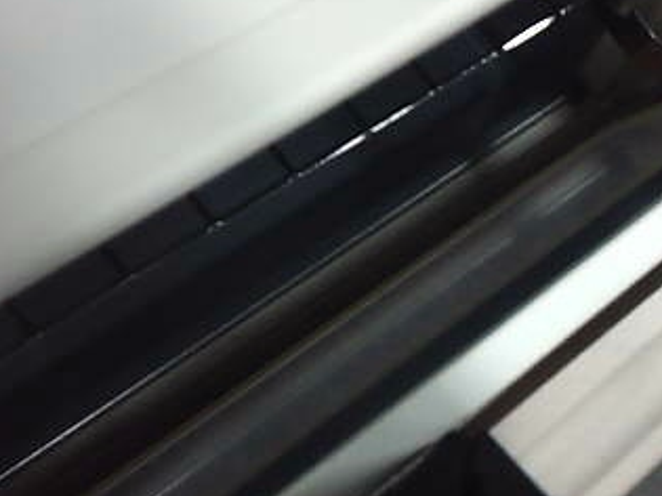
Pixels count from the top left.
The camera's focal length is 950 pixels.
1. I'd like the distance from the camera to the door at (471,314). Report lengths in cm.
Around 12.8 cm.
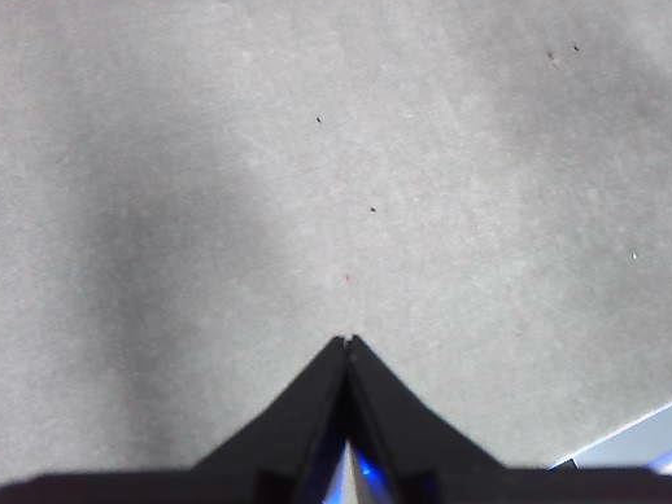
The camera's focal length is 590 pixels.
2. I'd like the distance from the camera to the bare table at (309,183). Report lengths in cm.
Around 37.7 cm.
